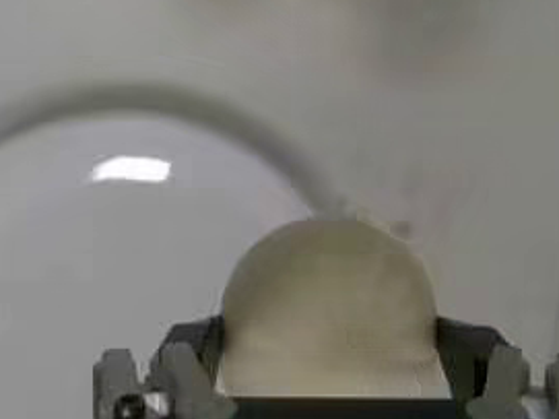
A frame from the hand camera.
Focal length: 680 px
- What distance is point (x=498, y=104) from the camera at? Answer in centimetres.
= 49.0
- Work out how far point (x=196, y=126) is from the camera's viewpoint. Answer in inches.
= 16.9
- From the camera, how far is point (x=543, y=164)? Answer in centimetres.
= 50.3
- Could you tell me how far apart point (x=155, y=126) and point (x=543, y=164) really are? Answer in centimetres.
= 28.9
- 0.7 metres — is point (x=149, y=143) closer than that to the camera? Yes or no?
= Yes.
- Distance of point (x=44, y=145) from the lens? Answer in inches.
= 16.0
